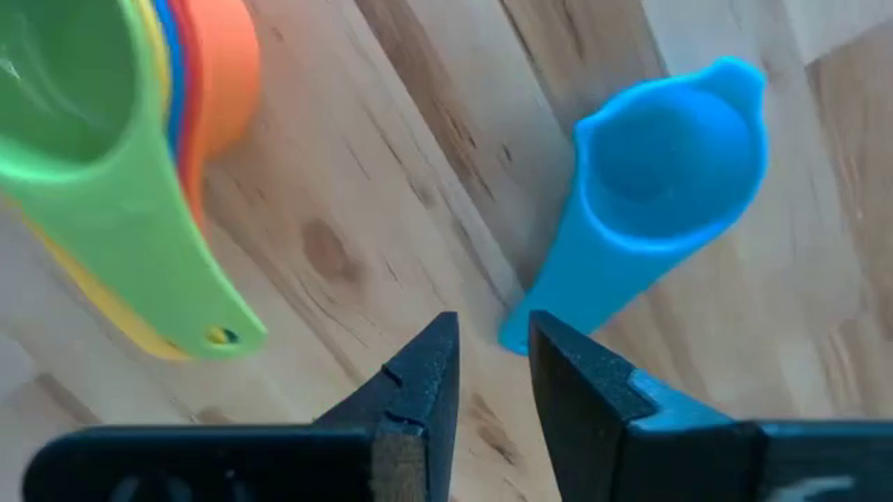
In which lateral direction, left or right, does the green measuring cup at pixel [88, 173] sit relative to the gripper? Left
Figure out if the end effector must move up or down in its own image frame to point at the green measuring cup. Up
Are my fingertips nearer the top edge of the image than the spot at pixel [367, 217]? No
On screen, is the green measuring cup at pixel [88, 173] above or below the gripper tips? Above
